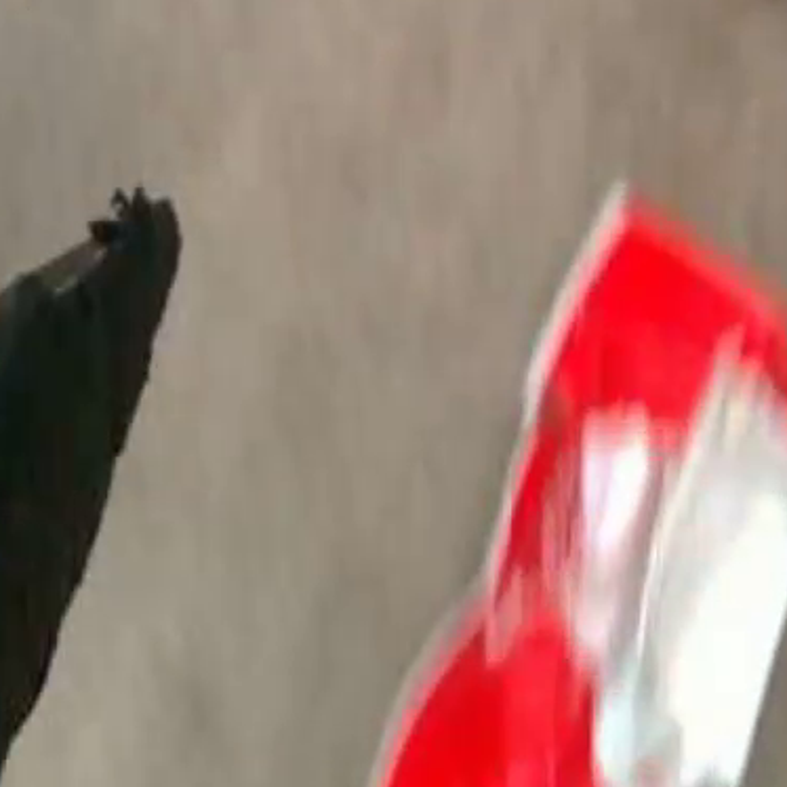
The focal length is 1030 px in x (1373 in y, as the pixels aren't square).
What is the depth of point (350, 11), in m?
0.402
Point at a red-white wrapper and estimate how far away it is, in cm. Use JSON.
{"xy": [615, 575], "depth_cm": 28.5}
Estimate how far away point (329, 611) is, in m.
0.328
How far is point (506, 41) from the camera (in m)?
0.390
